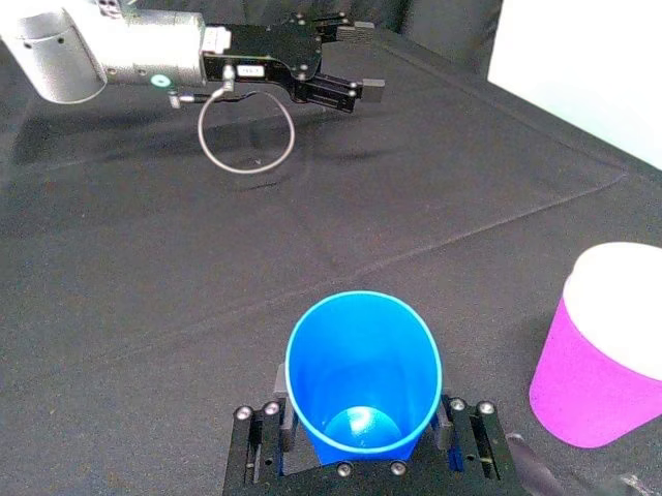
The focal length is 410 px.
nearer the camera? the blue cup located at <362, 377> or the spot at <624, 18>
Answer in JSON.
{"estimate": "blue cup located at <362, 377>"}
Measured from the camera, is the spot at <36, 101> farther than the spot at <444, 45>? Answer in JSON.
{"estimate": false}
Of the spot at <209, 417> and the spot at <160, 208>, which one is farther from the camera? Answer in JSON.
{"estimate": "spot at <160, 208>"}
